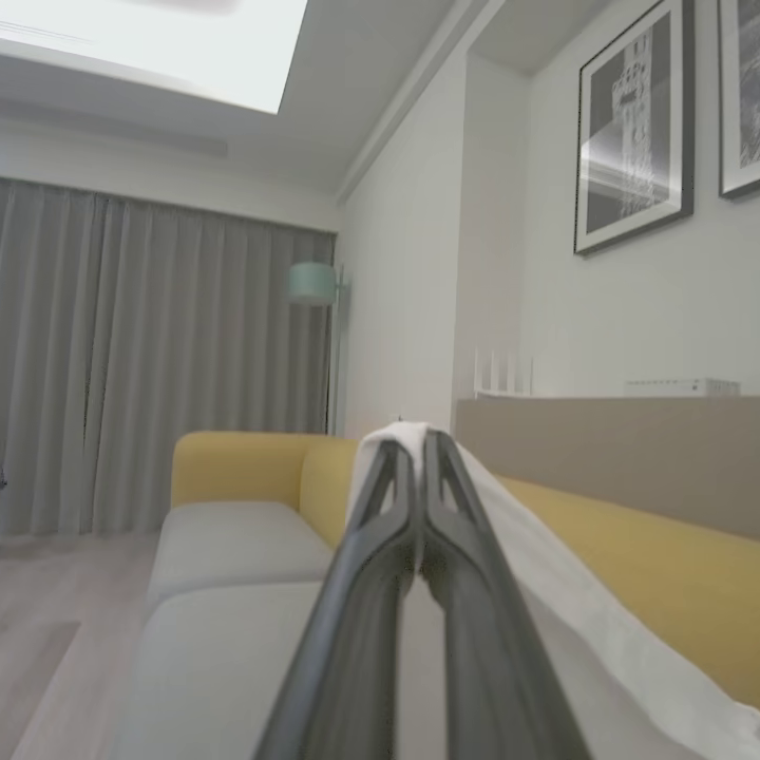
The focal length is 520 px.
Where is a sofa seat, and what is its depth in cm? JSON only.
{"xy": [231, 542], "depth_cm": 175.2}
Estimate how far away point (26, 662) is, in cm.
151.9
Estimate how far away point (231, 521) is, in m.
2.047
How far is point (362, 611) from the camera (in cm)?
6.7
